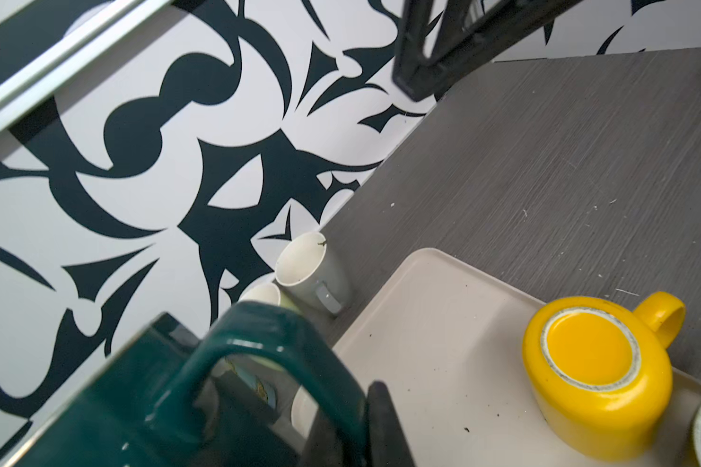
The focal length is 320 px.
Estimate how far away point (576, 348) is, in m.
0.207
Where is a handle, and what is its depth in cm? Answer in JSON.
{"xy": [661, 310], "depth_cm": 21.4}
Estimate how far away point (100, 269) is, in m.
0.474
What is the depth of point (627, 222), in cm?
34.0
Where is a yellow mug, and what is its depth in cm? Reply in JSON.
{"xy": [598, 369], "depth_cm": 19.5}
